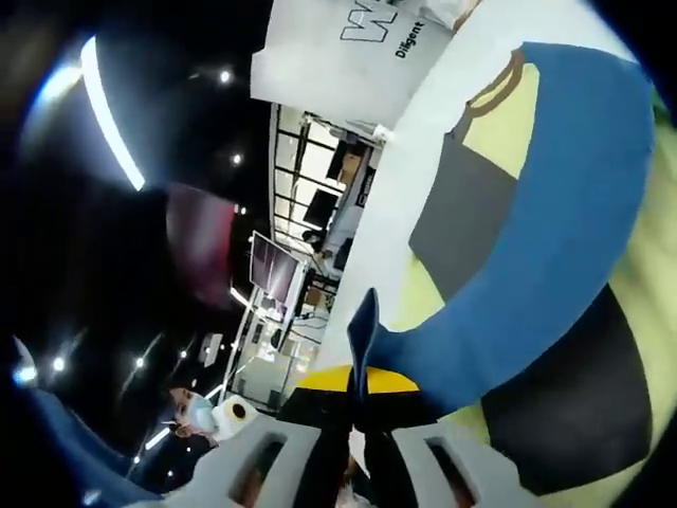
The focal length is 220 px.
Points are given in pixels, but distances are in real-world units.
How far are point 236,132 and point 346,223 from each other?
2384 mm

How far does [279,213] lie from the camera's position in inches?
225.55

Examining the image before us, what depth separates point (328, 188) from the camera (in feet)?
14.818

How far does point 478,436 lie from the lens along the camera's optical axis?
8.9cm

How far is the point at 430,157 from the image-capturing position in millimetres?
357

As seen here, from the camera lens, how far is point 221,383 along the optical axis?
543.8cm

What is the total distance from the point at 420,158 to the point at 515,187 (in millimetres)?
319

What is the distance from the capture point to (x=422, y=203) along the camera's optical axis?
1.064 feet

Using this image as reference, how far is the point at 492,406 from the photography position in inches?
3.63

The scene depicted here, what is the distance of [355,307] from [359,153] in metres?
2.544

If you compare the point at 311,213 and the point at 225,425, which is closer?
the point at 225,425

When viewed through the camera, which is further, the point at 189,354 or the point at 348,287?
the point at 189,354

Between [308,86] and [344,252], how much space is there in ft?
7.387

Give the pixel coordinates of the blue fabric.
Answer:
[550, 201]

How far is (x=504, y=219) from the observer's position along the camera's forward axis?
142mm

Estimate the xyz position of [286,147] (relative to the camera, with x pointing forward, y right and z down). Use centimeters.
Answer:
(380.4, -128.4, -228.0)

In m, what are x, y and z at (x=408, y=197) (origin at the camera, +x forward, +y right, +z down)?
(0.400, 0.108, -0.126)

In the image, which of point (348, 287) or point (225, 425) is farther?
point (348, 287)
